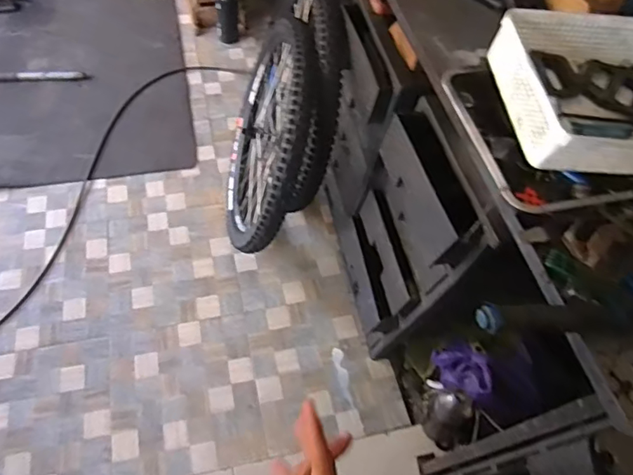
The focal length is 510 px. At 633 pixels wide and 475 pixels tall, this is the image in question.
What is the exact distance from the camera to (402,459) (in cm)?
146.3

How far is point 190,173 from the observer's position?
1.793 m

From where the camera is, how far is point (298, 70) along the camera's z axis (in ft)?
3.888

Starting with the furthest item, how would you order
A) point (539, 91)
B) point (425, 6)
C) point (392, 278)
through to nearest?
point (392, 278), point (425, 6), point (539, 91)

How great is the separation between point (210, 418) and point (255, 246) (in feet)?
1.598

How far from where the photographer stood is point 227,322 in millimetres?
1558

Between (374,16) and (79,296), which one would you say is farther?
(79,296)

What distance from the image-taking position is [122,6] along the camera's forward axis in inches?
84.18

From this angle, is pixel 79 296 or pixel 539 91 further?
pixel 79 296

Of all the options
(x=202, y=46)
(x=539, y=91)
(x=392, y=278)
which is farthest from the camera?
(x=202, y=46)

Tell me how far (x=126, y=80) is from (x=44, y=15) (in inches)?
23.96

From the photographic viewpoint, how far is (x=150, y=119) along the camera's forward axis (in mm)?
1869

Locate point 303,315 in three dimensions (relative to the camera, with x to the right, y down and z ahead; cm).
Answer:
(-5.0, 22.9, 161.3)

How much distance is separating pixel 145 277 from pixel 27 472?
0.577 meters

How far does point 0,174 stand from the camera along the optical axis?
1.653 metres

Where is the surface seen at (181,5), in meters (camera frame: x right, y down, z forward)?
(-0.626, -1.073, 2.174)

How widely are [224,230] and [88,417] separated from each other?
2.157ft

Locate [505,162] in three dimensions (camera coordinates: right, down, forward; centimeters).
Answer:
(29.0, -12.3, 81.6)

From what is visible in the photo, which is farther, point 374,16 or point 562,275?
point 374,16

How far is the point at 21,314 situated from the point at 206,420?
24.85 inches

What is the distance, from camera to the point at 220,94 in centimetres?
196.7

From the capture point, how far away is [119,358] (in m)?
1.461

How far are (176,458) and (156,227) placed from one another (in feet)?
2.282
